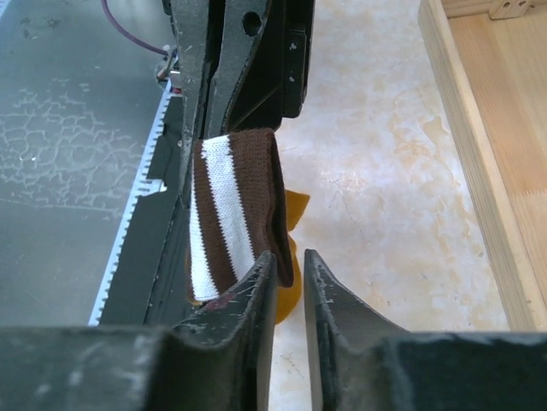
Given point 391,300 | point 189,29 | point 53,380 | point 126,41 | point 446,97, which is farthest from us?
point 126,41

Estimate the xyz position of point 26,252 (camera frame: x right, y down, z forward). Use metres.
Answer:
(-0.312, 0.059, 0.487)

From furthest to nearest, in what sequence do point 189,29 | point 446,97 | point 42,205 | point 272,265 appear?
point 42,205, point 446,97, point 189,29, point 272,265

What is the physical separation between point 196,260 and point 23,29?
70.0 cm

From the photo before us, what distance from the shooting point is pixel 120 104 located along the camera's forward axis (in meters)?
0.55

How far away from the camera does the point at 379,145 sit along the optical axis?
464 mm

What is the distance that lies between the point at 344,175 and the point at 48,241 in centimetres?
38.3

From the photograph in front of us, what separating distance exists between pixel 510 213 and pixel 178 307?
37.1 centimetres

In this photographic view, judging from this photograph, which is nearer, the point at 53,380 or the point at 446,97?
the point at 53,380

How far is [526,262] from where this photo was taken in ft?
1.10

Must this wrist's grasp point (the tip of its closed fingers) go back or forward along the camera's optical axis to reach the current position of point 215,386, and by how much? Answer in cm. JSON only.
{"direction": "back", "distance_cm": 10.0}

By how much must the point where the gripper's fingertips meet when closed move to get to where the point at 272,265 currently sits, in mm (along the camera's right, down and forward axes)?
(-7, -1, -21)

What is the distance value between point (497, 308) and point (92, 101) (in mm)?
596

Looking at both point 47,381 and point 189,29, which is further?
point 189,29

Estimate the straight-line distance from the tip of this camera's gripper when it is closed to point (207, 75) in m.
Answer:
0.08

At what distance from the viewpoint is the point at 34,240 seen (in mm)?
491

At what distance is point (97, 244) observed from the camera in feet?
1.55

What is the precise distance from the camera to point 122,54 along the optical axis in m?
0.59

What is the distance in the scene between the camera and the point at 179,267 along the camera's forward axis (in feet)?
1.47

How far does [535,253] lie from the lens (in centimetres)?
37.8

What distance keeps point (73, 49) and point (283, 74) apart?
1.827 ft

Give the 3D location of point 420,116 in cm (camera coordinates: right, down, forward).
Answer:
(19.2, -11.6, 46.9)

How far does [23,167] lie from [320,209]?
16.50 inches

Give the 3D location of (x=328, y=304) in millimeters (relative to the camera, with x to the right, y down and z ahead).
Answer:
(14, 25, 91)

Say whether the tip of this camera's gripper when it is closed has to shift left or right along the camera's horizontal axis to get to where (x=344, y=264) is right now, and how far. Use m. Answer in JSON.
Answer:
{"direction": "right", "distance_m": 0.075}

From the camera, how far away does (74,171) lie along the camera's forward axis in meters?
0.52

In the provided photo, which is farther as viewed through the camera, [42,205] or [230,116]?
[42,205]
